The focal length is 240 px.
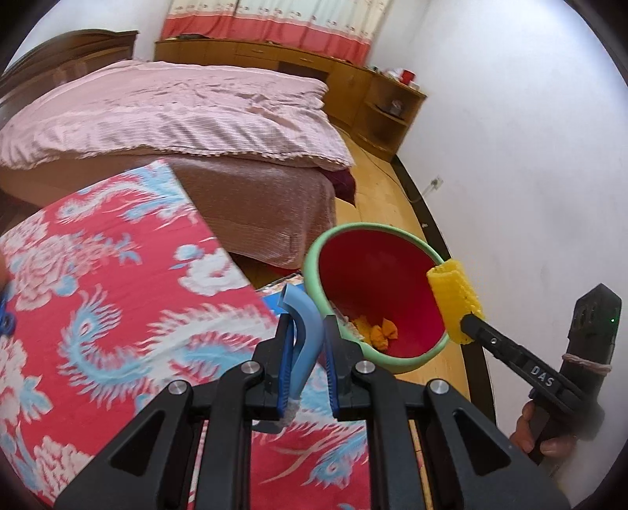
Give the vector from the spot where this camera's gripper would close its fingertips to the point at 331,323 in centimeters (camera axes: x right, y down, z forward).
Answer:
(1.0, -0.5, -2.2)

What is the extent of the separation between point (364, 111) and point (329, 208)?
6.645ft

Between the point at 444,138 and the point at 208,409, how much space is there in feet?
6.128

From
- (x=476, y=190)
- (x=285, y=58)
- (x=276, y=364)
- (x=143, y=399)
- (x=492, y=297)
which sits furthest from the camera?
(x=285, y=58)

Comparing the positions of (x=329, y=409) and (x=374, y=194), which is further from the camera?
(x=374, y=194)

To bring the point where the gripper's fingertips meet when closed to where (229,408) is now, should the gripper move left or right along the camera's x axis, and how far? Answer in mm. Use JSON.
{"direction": "left", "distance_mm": 23}

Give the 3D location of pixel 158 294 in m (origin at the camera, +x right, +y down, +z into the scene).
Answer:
(-0.146, 0.033, 0.197)

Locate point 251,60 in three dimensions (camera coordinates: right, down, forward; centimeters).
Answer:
(-66.4, -222.5, 194.6)

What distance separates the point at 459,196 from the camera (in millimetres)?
1193

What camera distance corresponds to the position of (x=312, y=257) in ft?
1.012

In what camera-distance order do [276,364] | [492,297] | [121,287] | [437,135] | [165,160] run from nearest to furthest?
[276,364]
[121,287]
[165,160]
[492,297]
[437,135]

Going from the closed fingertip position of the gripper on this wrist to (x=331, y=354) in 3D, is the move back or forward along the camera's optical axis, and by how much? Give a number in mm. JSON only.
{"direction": "back", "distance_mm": 44}

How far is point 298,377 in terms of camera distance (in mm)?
99

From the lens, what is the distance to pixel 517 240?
2.548ft

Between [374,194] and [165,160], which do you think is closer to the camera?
[165,160]

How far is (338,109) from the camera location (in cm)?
229.8

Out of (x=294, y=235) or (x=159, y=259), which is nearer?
(x=159, y=259)

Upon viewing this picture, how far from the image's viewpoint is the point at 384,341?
0.476 meters

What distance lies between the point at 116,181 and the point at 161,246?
180 millimetres

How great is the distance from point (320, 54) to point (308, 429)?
304.3 centimetres

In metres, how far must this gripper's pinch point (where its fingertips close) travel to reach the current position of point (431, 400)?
0.082

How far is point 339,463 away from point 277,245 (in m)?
0.623

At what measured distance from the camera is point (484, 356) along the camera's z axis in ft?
2.656

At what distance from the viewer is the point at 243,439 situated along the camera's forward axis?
49mm

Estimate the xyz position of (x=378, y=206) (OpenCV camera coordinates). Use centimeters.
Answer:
(44.7, -35.3, 152.3)

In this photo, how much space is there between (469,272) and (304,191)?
0.964 metres

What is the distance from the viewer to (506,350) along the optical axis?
128mm
